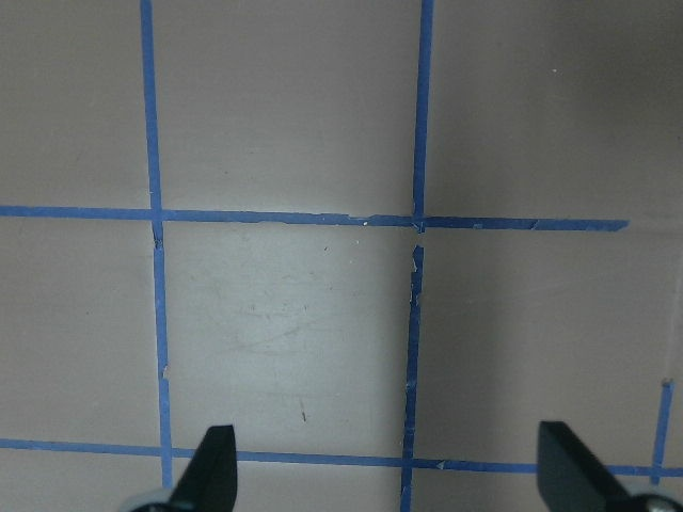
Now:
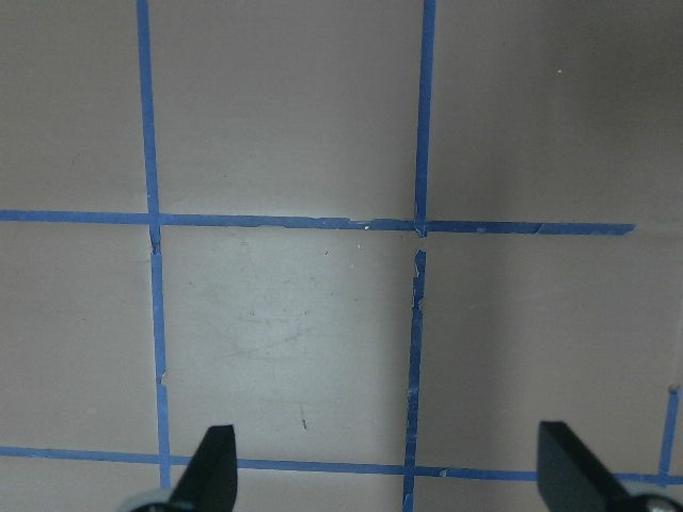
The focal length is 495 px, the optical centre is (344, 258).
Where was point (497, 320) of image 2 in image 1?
[494, 314]
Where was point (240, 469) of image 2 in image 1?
[241, 464]
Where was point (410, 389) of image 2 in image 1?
[408, 383]
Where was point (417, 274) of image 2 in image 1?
[415, 269]
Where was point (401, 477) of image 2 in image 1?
[399, 469]
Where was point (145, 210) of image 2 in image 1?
[148, 206]
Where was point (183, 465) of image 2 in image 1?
[184, 459]
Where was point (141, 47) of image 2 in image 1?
[144, 46]
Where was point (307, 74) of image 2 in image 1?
[307, 72]
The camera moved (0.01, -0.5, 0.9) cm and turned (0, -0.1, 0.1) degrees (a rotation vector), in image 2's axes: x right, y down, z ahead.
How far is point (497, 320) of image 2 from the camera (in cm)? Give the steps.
Same point in image 1: (494, 314)
Lens distortion: small
Corrected for the turn = (494, 314) rotated by (0, 0.1, -0.1) degrees = (495, 314)
Disparity in y = 314 - 320 = -6 px, too small to triangulate
Estimated depth: about 50.2 cm
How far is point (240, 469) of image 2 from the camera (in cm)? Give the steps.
Same point in image 1: (241, 464)
Lens distortion: small
Corrected for the turn = (241, 464) rotated by (0, 0.1, -0.1) degrees = (242, 464)
Disparity in y = 464 - 469 = -5 px, too small to triangulate
Estimated depth: about 54.5 cm
